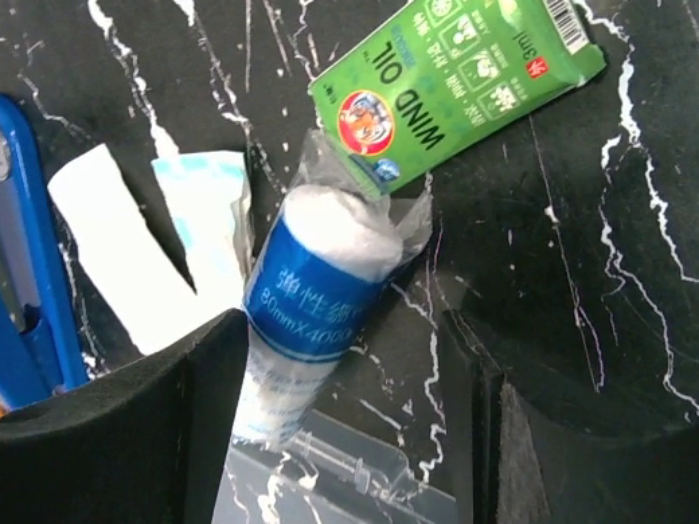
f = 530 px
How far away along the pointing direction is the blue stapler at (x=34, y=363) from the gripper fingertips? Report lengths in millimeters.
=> 44 mm
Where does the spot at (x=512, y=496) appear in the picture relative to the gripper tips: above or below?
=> Below
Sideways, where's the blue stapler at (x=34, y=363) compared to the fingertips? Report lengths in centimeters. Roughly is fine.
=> Left by 15 cm
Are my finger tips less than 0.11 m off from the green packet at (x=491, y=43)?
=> Yep
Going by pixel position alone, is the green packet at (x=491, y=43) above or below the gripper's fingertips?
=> Above
